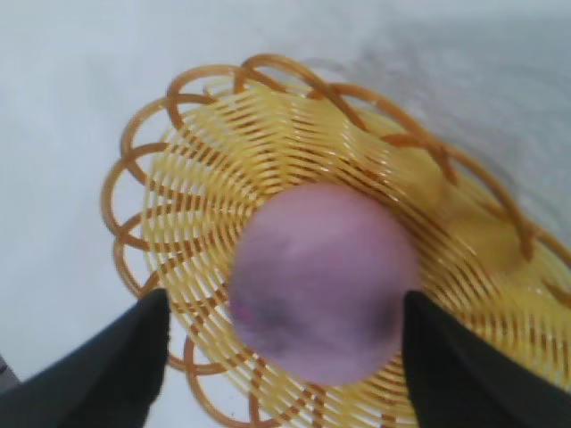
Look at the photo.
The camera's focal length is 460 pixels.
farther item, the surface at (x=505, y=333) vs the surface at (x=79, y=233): The surface at (x=79, y=233).
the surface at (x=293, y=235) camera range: 0.136 m.
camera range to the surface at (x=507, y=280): 0.131 m.
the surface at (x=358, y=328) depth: 0.127 m.
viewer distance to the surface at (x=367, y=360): 0.128 m.
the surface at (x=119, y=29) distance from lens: 0.193 m.
